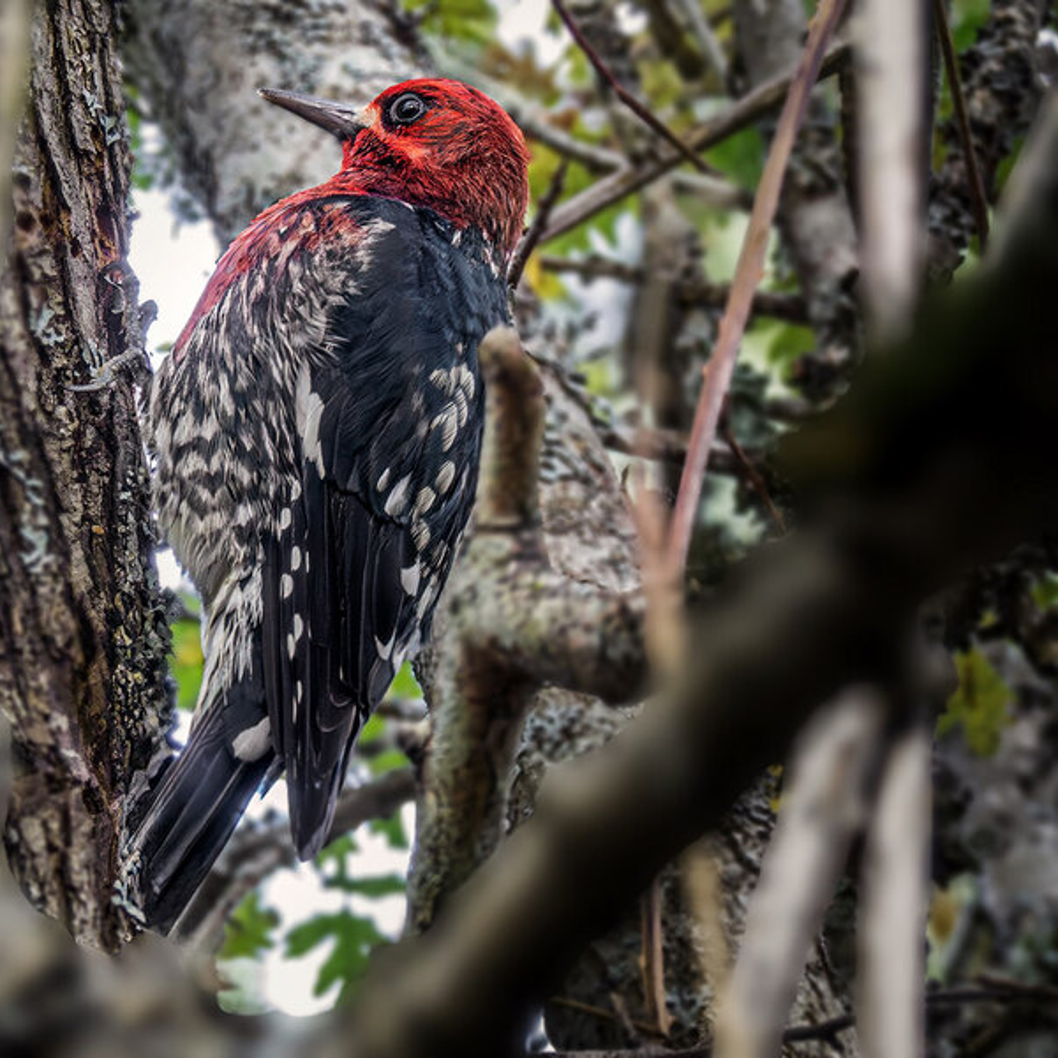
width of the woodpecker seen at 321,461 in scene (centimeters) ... 7.4
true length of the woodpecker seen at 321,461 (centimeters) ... 20.0
